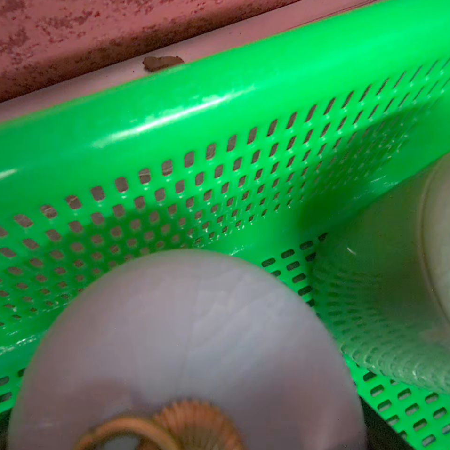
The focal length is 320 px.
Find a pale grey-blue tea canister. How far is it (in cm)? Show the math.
Pixel: (179, 330)
Edges: (23, 376), (350, 376)
Size in the image = 350 - 23 = 327 px
Physical size ~ 7.4 cm
Depth = focal length * physical size / size in the image = 320 * 7.4 / 327 = 7.2 cm
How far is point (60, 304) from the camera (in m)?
0.143
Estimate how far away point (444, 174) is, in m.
0.094
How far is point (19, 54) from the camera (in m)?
0.195
